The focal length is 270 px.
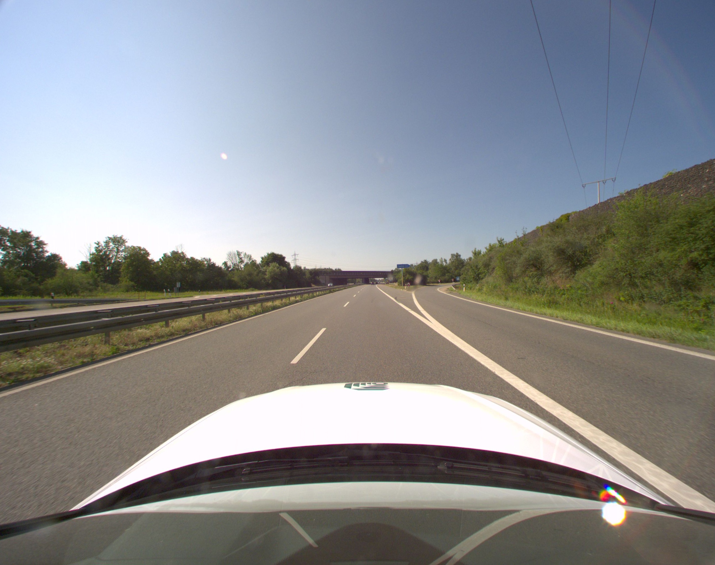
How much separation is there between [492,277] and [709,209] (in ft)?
82.9

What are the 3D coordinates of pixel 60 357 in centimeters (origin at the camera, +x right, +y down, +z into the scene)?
(-641, 161, 568)

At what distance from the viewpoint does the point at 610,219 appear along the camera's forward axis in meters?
16.6

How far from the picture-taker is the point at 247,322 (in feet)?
34.4

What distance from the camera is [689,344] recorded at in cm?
617

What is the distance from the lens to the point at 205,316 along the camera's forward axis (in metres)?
12.0

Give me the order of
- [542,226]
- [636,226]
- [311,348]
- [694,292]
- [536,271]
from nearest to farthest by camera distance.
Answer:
[311,348], [694,292], [636,226], [536,271], [542,226]

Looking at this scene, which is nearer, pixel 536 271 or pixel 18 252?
pixel 536 271

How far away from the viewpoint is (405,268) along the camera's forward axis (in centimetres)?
7523

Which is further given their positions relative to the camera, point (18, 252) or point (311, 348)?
point (18, 252)

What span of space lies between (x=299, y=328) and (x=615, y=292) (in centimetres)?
1471

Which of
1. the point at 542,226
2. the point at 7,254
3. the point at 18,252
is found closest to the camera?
the point at 542,226

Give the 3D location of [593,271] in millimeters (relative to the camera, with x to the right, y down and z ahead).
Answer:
(13187, -519, 15261)

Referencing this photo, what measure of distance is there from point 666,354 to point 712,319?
221 inches

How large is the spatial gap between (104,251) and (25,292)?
35.4 meters

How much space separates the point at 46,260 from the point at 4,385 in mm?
94735

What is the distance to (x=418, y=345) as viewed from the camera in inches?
255

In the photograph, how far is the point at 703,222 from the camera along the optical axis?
920cm

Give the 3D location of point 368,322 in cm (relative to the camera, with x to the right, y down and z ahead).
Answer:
(24, 154, 1006)

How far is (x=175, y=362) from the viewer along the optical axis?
17.1 ft

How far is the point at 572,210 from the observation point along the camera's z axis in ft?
79.4

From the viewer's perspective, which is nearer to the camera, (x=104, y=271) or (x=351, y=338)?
(x=351, y=338)

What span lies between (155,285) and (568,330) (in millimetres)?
91769
